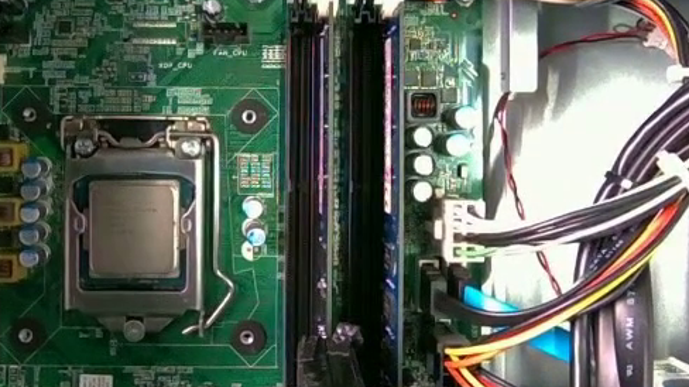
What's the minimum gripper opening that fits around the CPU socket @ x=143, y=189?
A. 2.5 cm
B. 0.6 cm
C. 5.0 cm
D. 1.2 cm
C
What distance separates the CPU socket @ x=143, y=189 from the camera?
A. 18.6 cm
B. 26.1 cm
A
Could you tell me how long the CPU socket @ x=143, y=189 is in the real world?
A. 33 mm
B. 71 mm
B
